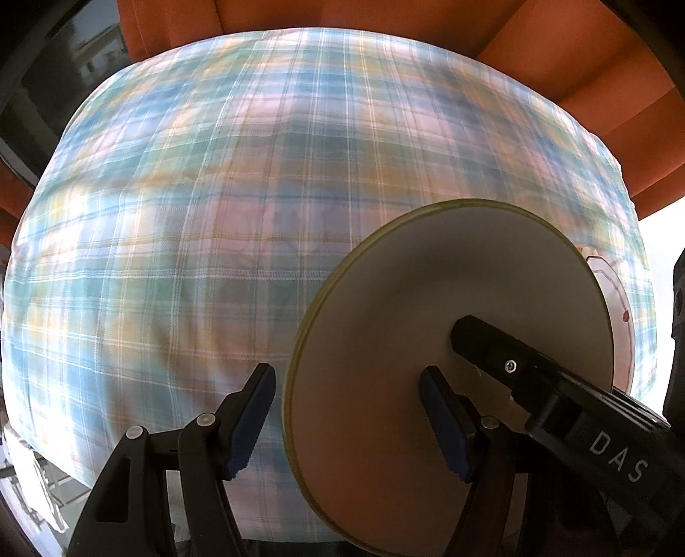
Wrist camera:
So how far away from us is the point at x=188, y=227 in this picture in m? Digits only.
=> 0.158
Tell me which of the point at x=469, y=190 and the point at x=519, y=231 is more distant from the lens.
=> point at x=469, y=190
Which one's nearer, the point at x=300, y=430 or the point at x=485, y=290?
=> point at x=300, y=430
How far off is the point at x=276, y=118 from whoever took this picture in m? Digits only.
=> 0.189
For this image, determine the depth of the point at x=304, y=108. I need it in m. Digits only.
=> 0.196
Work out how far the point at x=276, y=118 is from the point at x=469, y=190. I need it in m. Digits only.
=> 0.184
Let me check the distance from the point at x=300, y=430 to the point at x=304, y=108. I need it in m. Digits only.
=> 0.251
